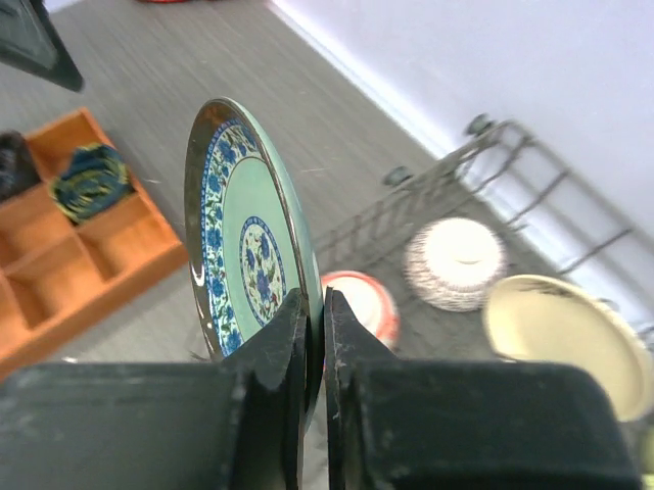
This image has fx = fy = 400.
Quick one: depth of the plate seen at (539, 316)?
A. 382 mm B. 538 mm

A. 382 mm

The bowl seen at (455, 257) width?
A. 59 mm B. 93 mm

B. 93 mm

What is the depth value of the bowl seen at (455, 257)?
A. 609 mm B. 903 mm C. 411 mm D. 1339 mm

C. 411 mm

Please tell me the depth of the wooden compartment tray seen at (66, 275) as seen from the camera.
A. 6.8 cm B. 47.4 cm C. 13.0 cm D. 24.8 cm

B. 47.4 cm

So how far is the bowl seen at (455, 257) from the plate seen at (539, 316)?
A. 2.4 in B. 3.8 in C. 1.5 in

B. 3.8 in

